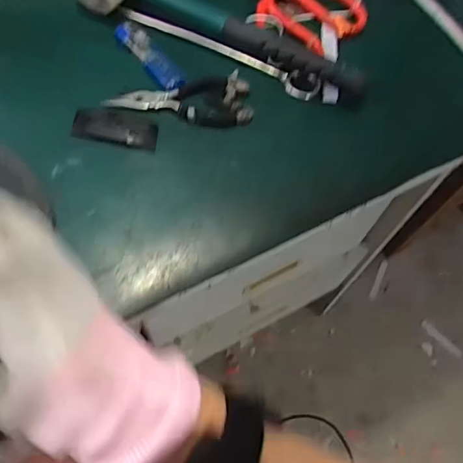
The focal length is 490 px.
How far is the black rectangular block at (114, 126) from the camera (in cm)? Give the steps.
Edge pixels: (73, 119), (157, 135)
Actual size parallel to the image plane ≈ 7.4 cm
Apparent size = √((157 - 73)² + (135 - 119)²) = 86 px
Distance from the camera = focal length · actual size / apparent size = 490 · 7.4 / 86 = 42.2 cm
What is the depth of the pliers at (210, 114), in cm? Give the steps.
Edge pixels: (102, 106), (242, 79)
Actual size parallel to the image plane ≈ 12.7 cm
Apparent size = √((242 - 102)² + (106 - 79)²) = 143 px
Distance from the camera = focal length · actual size / apparent size = 490 · 12.7 / 143 = 43.5 cm
